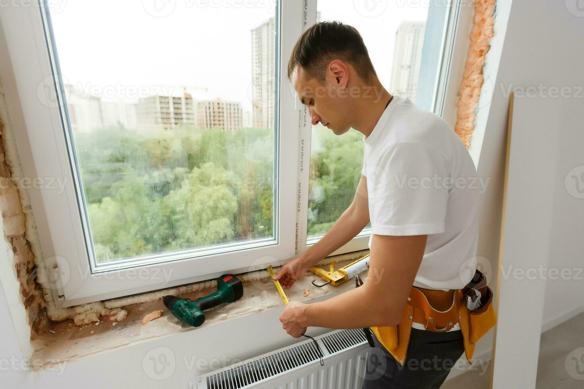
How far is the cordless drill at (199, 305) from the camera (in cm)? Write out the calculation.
Edges: (171, 313), (243, 287)
Physical span ≈ 28.2 cm
Span in the image = √((243 - 171)² + (313 - 287)²) = 77 px
Focal length ≈ 260 px
Depth = focal length · physical span / span in the image = 260 · 28.2 / 77 = 95.2 cm
